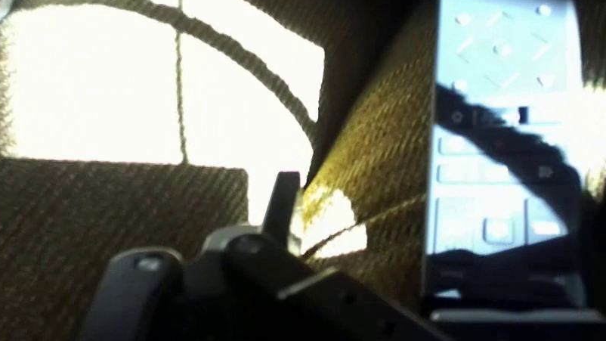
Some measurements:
Between the spot at pixel [313, 247] and the black remote at [499, 160], the nearer to the camera turns out to be the black remote at [499, 160].
The spot at pixel [229, 54] is at a depth of two hundred forty-four millimetres.
Of the spot at pixel [103, 258] and the spot at pixel [367, 134], the one nearer the lens is the spot at pixel [103, 258].
The spot at pixel [584, 10] is at a depth of two hundred fifteen millimetres.
